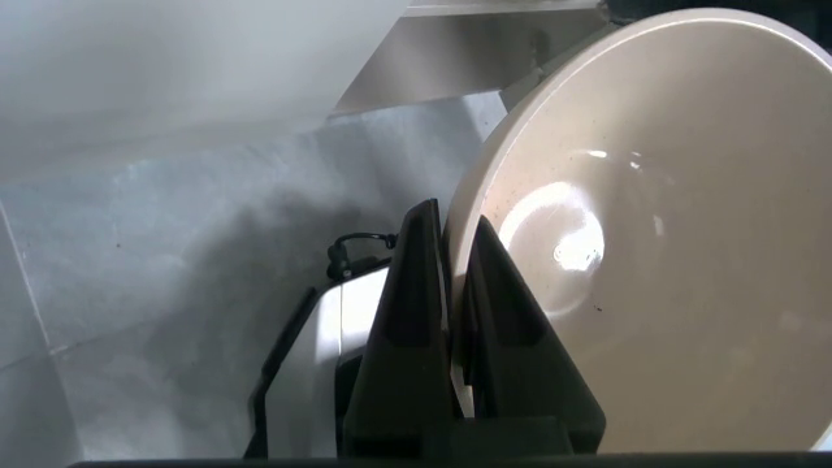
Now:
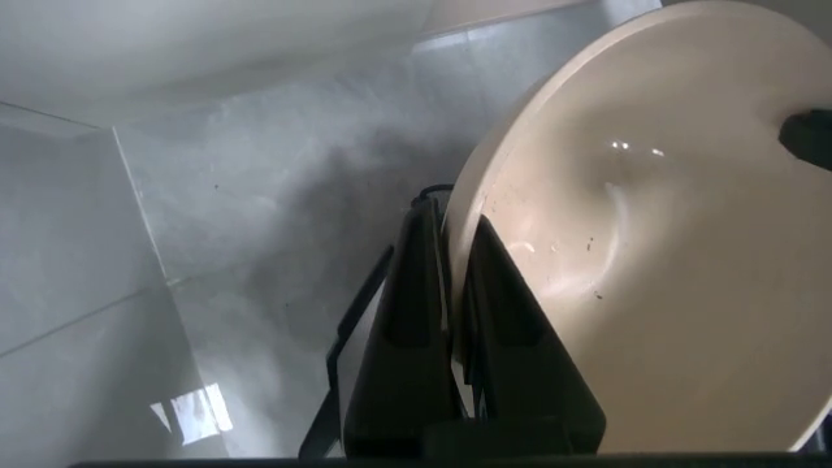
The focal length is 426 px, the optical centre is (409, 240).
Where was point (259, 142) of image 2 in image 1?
[167, 202]
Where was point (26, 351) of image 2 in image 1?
out of view
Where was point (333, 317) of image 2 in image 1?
[242, 373]
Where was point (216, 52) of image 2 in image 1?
[169, 117]
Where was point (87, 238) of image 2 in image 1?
out of view
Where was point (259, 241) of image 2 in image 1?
[163, 299]
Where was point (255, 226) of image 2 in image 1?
[160, 285]
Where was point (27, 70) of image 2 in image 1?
out of view
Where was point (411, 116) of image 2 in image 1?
[315, 181]
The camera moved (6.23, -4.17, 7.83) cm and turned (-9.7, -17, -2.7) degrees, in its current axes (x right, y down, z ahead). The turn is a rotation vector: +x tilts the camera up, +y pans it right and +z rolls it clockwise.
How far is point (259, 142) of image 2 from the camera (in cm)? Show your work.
Same point in image 1: (167, 202)
Lens distortion: small
With the camera's turn undone = (167, 202) rotated by (9.7, 17, 2.7) degrees = (313, 128)
Shift in x = 313 - 259 = 54 px
Pixels from centre = 313 - 409 = -96 px
Depth = (focal length * move right - pixels from centre * move ahead) / shift = (426 * 6.23 - (-96) * 7.83) / 54 = (2653.98 - (-751.68)) / 54 = 3405.66 / 54 = 63.1 cm
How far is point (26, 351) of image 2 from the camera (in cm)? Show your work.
Same point in image 1: out of view, so can't triangulate
Estimated depth ~ 39.8 cm
